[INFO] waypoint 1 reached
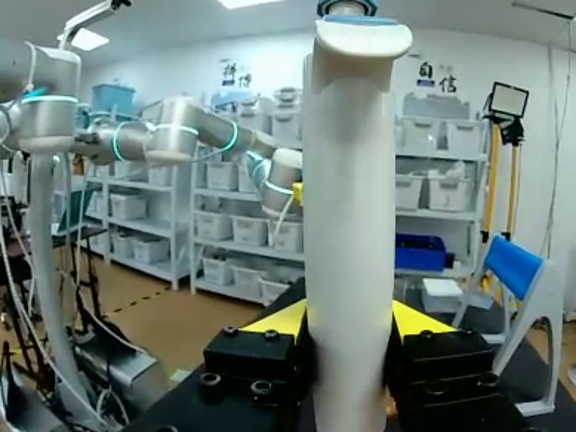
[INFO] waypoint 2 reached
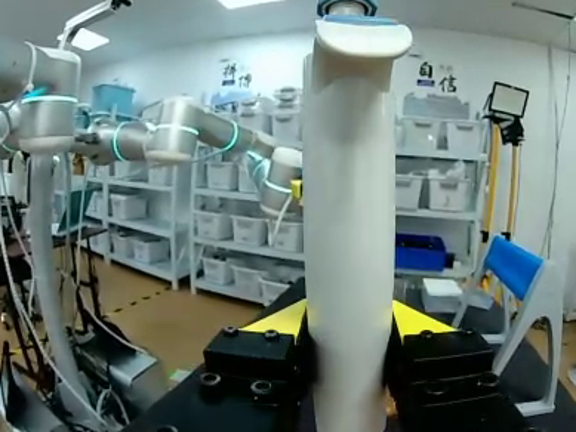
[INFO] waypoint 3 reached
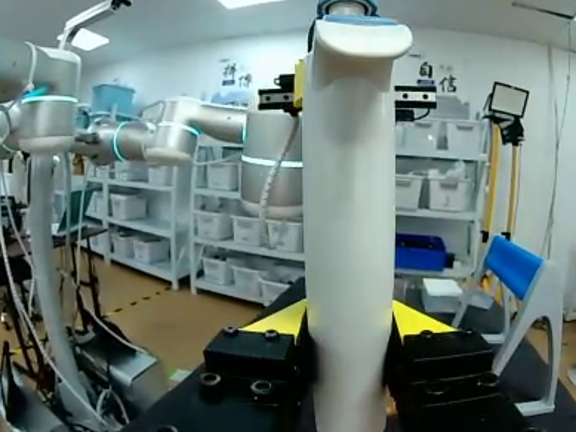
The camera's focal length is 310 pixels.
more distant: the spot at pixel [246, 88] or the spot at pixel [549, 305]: spot at pixel [246, 88]
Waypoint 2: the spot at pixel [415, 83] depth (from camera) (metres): 2.41
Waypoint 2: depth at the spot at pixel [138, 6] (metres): 2.30
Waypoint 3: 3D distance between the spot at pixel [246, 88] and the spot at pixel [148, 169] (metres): 1.34
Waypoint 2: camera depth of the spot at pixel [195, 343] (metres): 1.93
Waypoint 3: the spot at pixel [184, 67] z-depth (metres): 3.27
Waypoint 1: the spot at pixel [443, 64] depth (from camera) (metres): 2.30
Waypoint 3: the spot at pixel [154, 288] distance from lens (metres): 2.79
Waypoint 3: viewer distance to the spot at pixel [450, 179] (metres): 1.85
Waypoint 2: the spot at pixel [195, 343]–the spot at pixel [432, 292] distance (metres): 1.67
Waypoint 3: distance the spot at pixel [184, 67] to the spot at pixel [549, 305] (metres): 3.86
